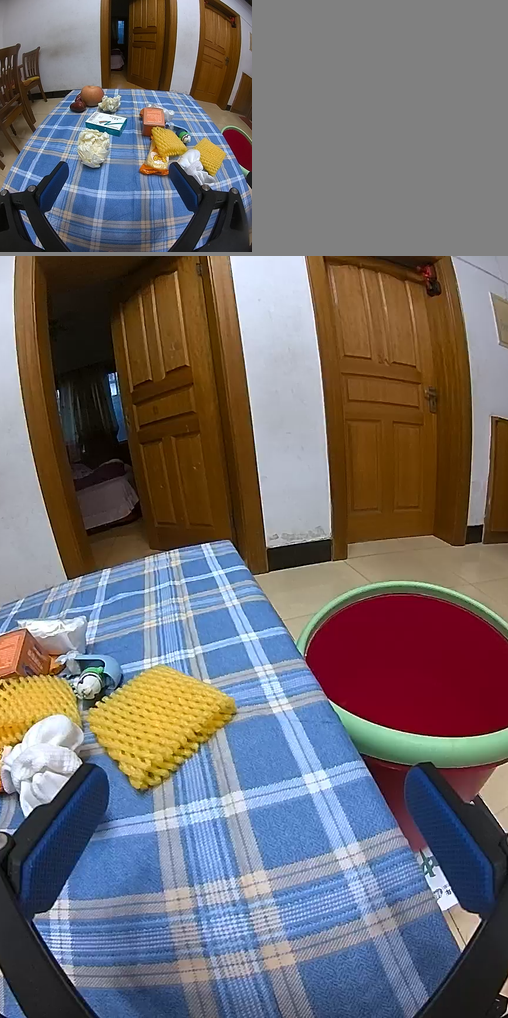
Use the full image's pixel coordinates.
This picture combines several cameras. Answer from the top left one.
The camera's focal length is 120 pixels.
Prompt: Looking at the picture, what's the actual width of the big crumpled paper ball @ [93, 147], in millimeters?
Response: roughly 55 millimeters

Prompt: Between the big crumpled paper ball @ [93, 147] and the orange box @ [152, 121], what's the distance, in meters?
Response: Around 0.127 meters, point to point.

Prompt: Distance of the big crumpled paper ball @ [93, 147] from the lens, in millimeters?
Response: About 193 millimeters from the camera.

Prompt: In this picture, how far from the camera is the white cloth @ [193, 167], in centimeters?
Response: The depth is 15.3 centimeters.

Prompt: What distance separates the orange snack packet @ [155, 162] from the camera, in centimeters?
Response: Estimated at 18.6 centimeters.

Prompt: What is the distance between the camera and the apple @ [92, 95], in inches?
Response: Somewhere near 13.3 inches.

